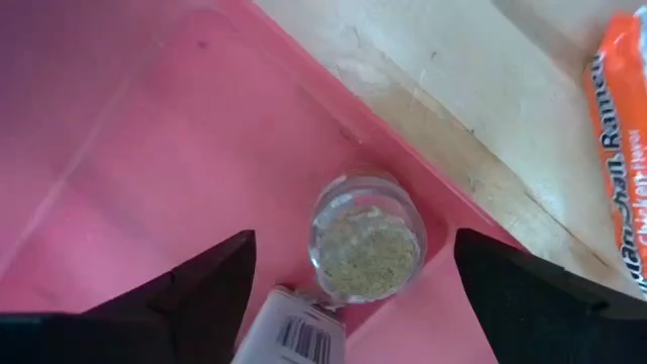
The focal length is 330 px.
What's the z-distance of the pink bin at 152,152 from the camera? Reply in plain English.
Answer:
Its depth is about 16.0 cm.
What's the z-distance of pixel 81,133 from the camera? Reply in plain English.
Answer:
Its depth is about 16.0 cm.
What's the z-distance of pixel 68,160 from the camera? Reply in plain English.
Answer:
Its depth is about 16.4 cm.
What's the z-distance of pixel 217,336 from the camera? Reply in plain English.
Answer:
Its depth is about 7.9 cm.
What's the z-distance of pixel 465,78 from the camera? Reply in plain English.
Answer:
Its depth is about 14.2 cm.
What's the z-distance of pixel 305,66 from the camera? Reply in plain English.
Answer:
Its depth is about 14.6 cm.
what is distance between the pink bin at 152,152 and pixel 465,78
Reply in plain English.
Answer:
Straight line: 15.0 cm.
